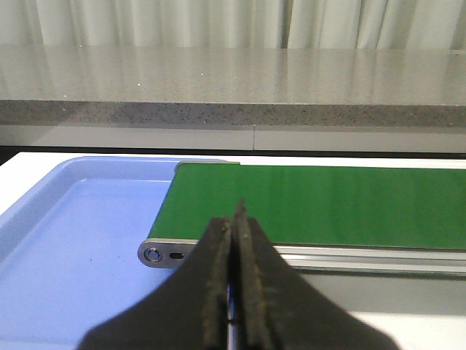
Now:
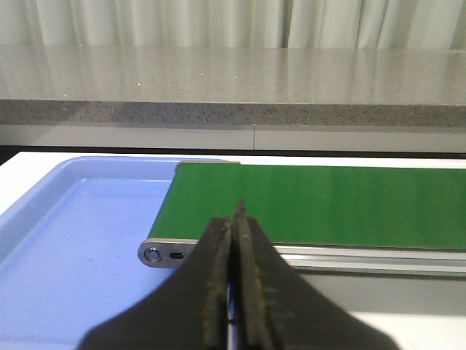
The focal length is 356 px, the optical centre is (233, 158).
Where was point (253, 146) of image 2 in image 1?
[253, 147]
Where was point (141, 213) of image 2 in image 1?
[141, 213]
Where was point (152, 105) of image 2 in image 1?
[152, 105]
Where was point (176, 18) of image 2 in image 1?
[176, 19]
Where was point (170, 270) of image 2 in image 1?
[169, 270]
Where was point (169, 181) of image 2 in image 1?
[169, 181]
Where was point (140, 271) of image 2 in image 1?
[139, 271]
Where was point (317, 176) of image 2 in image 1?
[318, 176]
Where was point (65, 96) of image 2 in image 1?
[64, 97]
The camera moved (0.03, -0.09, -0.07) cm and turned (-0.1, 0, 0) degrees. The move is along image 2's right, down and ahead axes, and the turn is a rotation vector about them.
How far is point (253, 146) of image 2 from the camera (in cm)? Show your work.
Match in image 1: (253, 147)
Lens distortion: small
Corrected for the turn = (253, 147) rotated by (0.1, 0, 0) degrees = (253, 146)
Disparity in x = 253 − 253 = 0 px, too small to triangulate
Estimated depth ≈ 63.0 cm
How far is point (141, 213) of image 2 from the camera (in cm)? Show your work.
Match in image 1: (141, 213)
Lens distortion: small
Corrected for the turn = (141, 213) rotated by (0.1, 0, 0) degrees = (141, 212)
Disparity in y = 212 − 213 = -1 px, too small to triangulate
Estimated depth ≈ 45.5 cm
